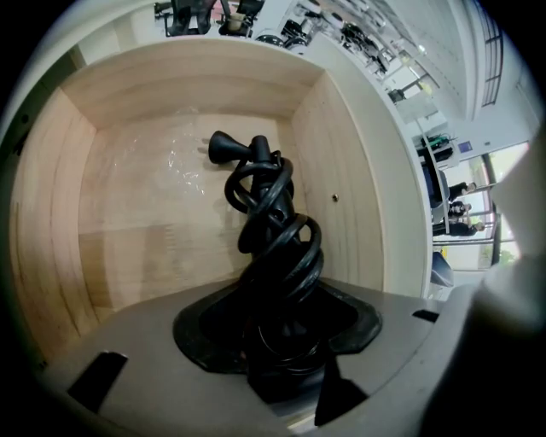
### Please give distance of point (x=273, y=139) from point (x=162, y=253). Give it in inches. A rough figure will do.
roughly 6 inches

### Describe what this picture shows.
A wide-angle view from a gripper looks into a light wooden box with a dark, coiled object in it, and a bright room with people and equipment is visible beyond.

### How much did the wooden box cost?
I can't tell its price from the photo.

### Roughly how far is point (x=347, y=215) from point (x=171, y=160) in the actual scene? Give it in inches. A rough figure will do.
roughly 6 inches

### What's the depth of the spot at (x=224, y=147) in this frame? Give it in inches. A rough figure will do.
roughly 4 inches

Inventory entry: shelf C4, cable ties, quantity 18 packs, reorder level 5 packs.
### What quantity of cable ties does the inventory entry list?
The entry lists 18 packs of cable ties.

### What is the Euclidean distance between the spot at (x=224, y=147) and point (x=274, y=227)? Give it in inches. A rough figure will do.
roughly 3 inches

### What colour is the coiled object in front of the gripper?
It is black.

